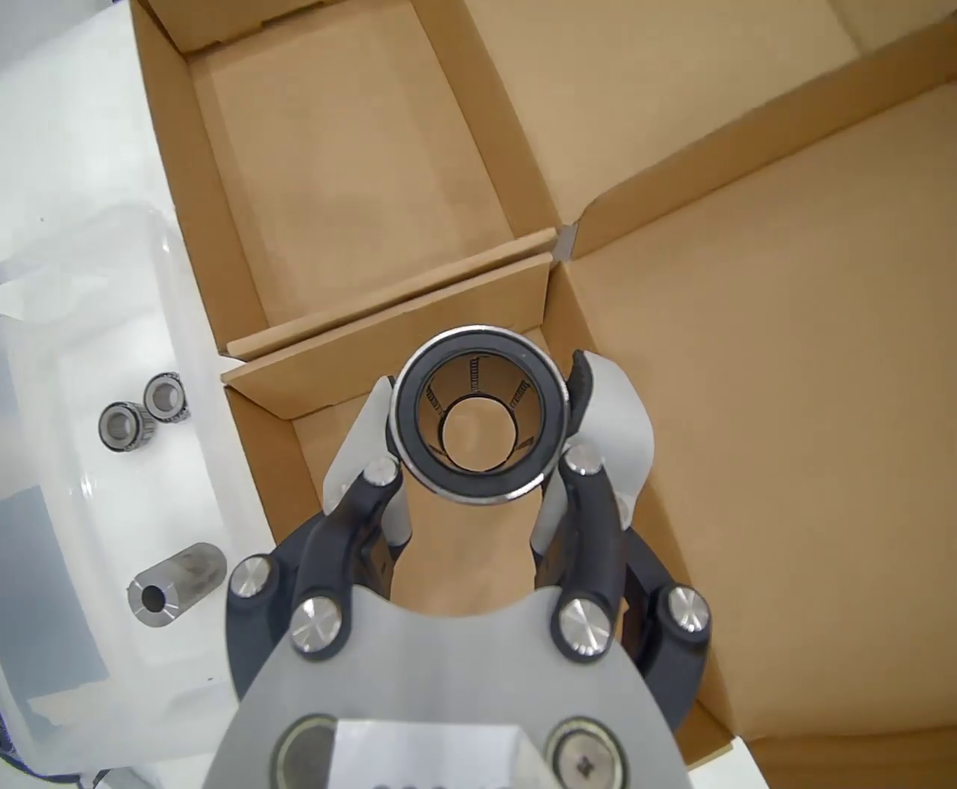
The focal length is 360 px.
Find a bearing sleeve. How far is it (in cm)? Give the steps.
Position in the image: (419, 456)
Endpoints: (469, 503), (490, 326)
Size in the image = sqrt((490 - 469)^2 + (503 - 326)^2) = 178 px
Actual size ≈ 4.8 cm
Depth = focal length * actual size / size in the image = 360 * 4.8 / 178 = 9.7 cm
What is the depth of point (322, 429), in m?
0.265
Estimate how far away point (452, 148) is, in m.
0.273
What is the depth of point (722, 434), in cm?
17.1
